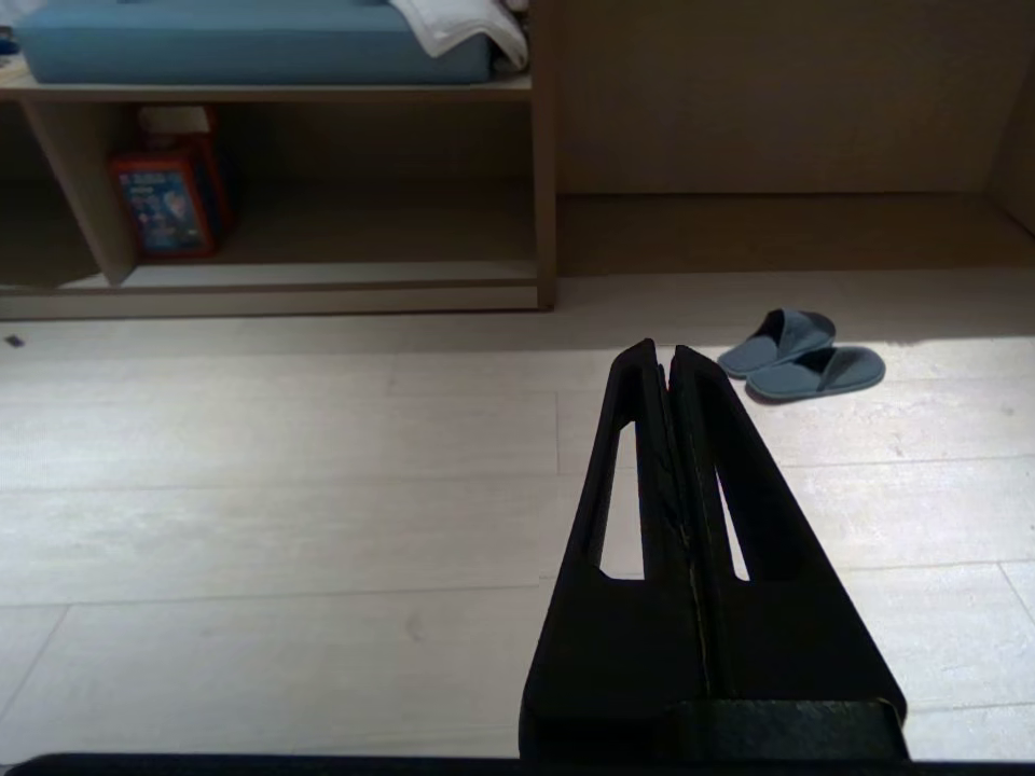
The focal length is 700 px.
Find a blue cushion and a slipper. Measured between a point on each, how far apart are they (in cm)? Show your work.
Blue cushion: at (97, 41), depth ≈ 104.6 cm
Slipper: at (836, 370), depth ≈ 125.8 cm
Difference across the image ≈ 127.8 cm
Depth difference = 125.8 − 104.6 = 21.2 cm
Straight-line distance = √(difference across the image² + depth difference²) = √(127.8² + 21.2²) = 129.5 cm
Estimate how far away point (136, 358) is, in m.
1.240
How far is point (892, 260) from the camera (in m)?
1.587
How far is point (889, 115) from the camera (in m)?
1.717
